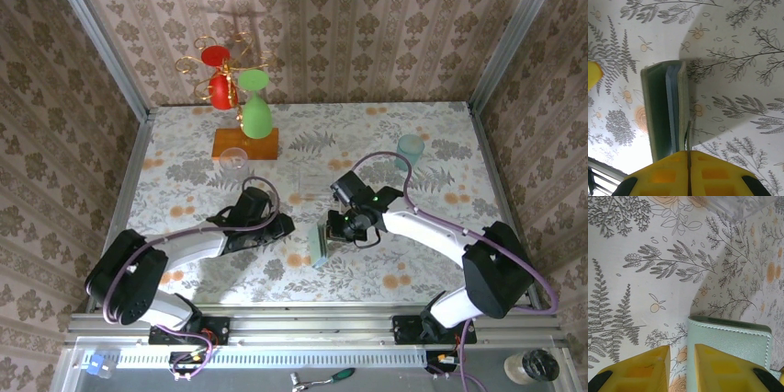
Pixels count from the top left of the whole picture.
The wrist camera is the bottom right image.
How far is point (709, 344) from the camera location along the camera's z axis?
5.60 inches

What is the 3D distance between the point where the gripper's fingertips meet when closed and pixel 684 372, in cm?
9.4

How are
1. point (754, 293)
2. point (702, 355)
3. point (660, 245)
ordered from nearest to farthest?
point (702, 355), point (660, 245), point (754, 293)

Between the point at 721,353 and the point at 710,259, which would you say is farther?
the point at 710,259

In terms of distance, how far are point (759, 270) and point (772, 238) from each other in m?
0.071

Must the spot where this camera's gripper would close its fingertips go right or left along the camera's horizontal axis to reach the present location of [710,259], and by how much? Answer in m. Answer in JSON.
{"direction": "right", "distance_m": 0.029}

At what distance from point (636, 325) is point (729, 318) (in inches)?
5.44

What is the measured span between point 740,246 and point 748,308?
100 millimetres

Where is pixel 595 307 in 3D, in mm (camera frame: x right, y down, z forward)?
(-59, 9, 101)

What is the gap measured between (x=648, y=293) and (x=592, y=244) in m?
0.052

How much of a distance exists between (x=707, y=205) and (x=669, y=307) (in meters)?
0.109

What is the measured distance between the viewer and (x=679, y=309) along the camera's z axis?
0.503 feet

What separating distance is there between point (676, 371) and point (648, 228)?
138mm

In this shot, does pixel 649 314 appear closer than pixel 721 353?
No

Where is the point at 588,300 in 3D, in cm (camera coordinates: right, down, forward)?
(-6.2, 0.4, 9.8)

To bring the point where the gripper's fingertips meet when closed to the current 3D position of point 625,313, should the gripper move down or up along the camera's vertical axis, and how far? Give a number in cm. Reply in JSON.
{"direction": "up", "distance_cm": 2.0}

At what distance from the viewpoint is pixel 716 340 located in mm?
139

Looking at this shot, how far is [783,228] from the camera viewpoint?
0.319 metres

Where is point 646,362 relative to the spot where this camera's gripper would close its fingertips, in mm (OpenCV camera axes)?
(-16, -3, -23)

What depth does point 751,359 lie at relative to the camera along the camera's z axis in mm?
132

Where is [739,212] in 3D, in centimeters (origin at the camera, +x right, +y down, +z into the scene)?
(6.7, -10.2, 20.1)

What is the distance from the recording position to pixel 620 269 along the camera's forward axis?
0.109m

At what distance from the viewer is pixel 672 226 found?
0.135 m

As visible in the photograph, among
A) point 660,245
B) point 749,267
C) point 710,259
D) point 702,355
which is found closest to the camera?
point 702,355

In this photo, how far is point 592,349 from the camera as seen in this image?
103mm

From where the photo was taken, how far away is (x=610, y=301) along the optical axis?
10.7 centimetres
